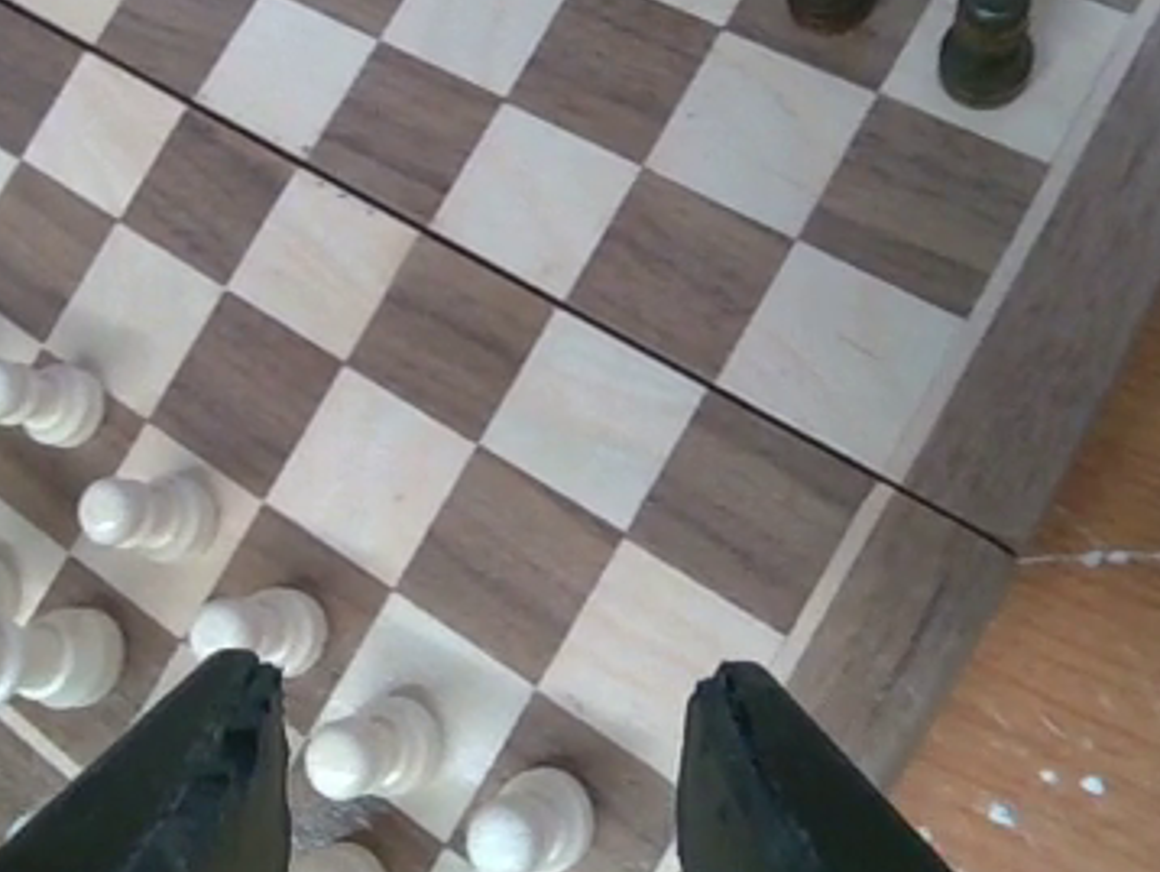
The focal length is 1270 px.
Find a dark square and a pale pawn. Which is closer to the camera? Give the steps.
Dark square: at (750, 510), depth ≈ 20.8 cm
Pale pawn: at (533, 828), depth ≈ 18.4 cm
Compare the depths: 18.4 < 20.8
Closer to the camera: pale pawn
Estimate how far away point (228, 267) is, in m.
0.25
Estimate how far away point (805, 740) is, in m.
0.08
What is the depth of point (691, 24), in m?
0.23
